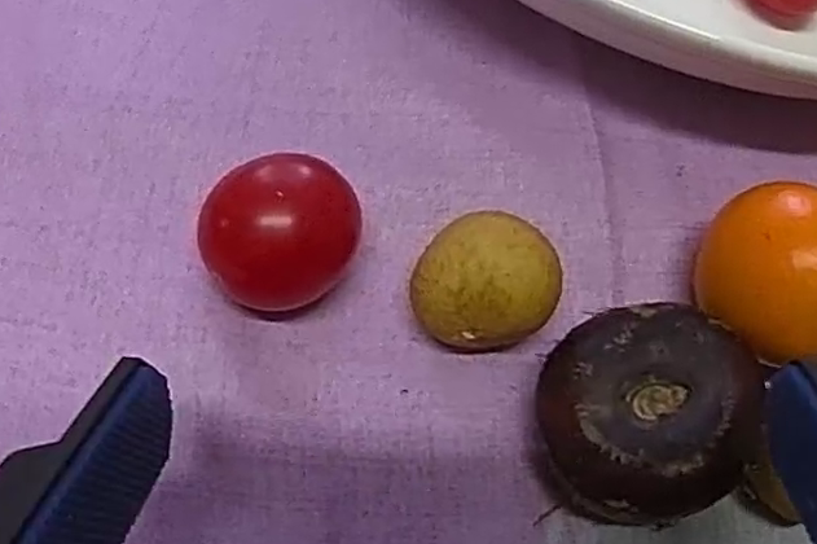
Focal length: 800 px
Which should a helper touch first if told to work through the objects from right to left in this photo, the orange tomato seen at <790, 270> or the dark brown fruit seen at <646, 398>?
The orange tomato.
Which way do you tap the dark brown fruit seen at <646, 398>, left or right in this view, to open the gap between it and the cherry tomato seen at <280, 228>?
Right.
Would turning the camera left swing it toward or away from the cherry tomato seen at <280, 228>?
Toward.
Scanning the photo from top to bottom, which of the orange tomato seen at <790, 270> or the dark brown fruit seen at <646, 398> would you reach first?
The orange tomato.
